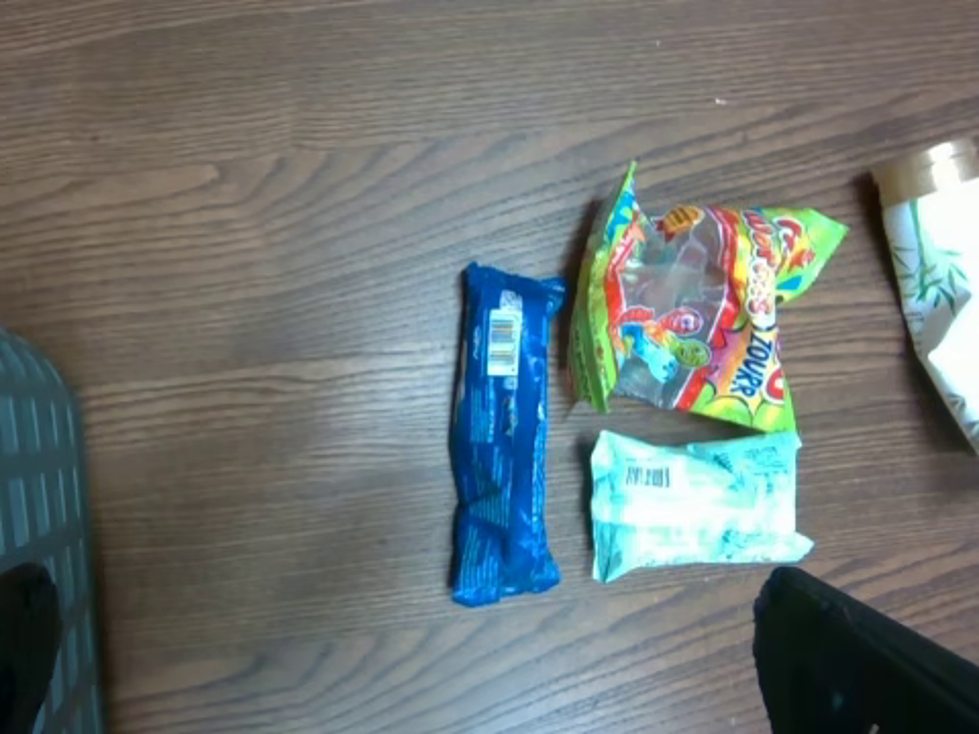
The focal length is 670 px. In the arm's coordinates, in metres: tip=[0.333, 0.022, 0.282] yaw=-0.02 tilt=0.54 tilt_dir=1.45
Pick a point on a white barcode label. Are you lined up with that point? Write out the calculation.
White barcode label: at (502, 319)
Going straight down, the gripper lands at: (365, 469)
Offset right in the image ~ 0.073 m
Offset up in the image ~ 0.084 m
Image right, in the arm's axes = (cos(yaw), sin(yaw)) = (cos(-0.02), sin(-0.02)) = (1.000, -0.020)
Image up, in the arm's axes = (-sin(yaw), cos(yaw)) = (0.020, 1.000)
Move = offset right * image right + offset up * image up = 0.073 * (1.000, -0.020) + 0.084 * (0.020, 1.000) = (0.075, 0.083) m
New position = tip + move = (0.333, 0.022) + (0.075, 0.083) = (0.408, 0.105) m
Length of the move = sqrt(0.075**2 + 0.083**2) = 0.112 m
Lined up (within 0.02 m)? 0.112 >= 0.02, so no
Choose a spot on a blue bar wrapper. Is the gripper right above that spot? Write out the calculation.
Blue bar wrapper: at (506, 567)
Going straight down, the gripper lands at: (365, 469)
Offset right in the image ~ 0.076 m
Offset up in the image ~ -0.049 m
Image right, in the arm's axes = (cos(yaw), sin(yaw)) = (cos(-0.02), sin(-0.02)) = (1.000, -0.020)
Image up, in the arm's axes = (-sin(yaw), cos(yaw)) = (0.020, 1.000)
Move = offset right * image right + offset up * image up = 0.076 * (1.000, -0.020) + (-0.049) * (0.020, 1.000) = (0.075, -0.051) m
New position = tip + move = (0.333, 0.022) + (0.075, -0.051) = (0.408, -0.029) m
Length of the move = sqrt(0.075**2 + (-0.051)**2) = 0.091 m
Lined up (within 0.02 m)? 0.091 >= 0.02, so no
